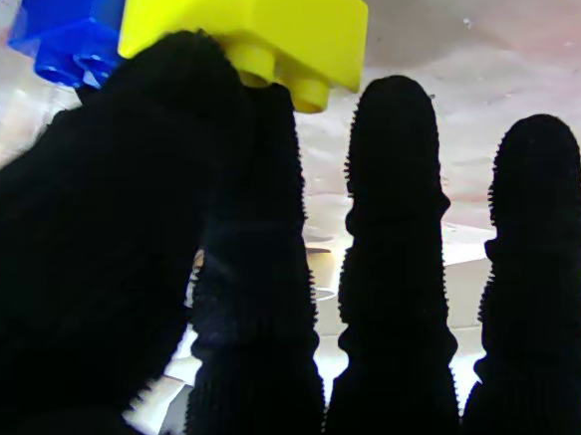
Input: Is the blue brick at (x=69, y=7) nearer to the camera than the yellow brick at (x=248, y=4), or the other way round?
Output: the yellow brick
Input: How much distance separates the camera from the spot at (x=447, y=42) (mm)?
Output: 158mm
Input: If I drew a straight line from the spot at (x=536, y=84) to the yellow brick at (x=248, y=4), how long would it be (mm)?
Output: 121mm
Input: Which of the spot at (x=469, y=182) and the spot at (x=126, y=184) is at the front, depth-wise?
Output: the spot at (x=126, y=184)
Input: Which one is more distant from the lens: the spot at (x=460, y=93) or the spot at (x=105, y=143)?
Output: the spot at (x=460, y=93)
